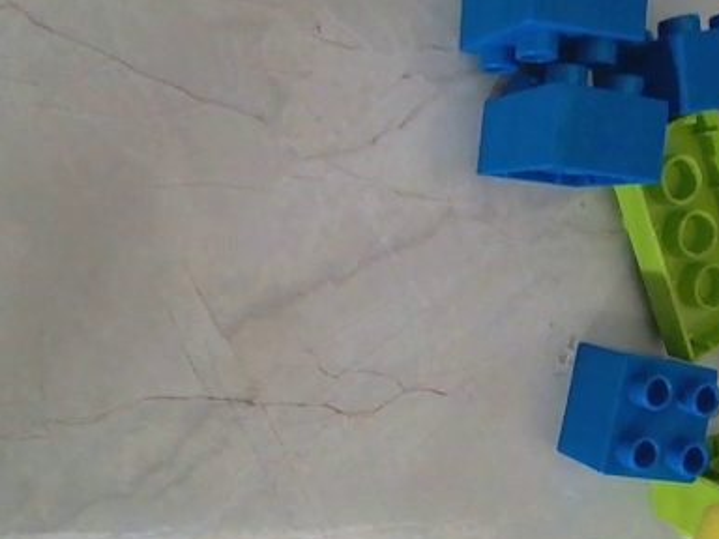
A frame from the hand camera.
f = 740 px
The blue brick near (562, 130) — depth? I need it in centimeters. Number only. 16.1
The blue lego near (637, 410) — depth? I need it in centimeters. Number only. 18.6
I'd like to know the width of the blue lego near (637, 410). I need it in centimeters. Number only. 3.5
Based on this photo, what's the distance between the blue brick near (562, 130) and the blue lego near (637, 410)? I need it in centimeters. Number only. 7.6
